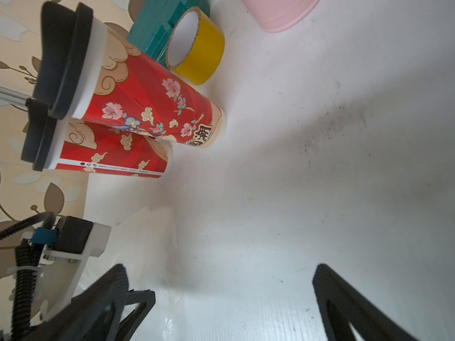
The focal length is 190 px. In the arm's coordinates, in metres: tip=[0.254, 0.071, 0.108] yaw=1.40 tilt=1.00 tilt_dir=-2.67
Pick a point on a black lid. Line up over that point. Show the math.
Black lid: at (65, 24)
Spot straight below the gripper: (299, 255)
Offset right in the image ≈ -0.075 m
Offset up in the image ≈ 0.146 m
Image right, in the arm's axes = (cos(yaw), sin(yaw)) = (cos(1.40), sin(1.40)) = (0.170, 0.985)
Image up, in the arm's axes = (-sin(yaw), cos(yaw)) = (-0.985, 0.170)
Move = offset right * image right + offset up * image up = -0.075 * (0.170, 0.985) + 0.146 * (-0.985, 0.170) = (-0.157, -0.049) m
New position = tip + move = (0.254, 0.071) + (-0.157, -0.049) = (0.097, 0.022) m
Length of the move = sqrt((-0.157)^2 + (-0.049)^2) = 0.164 m
Lined up to begin with (within 0.02 m)? 0.164 >= 0.02, so no
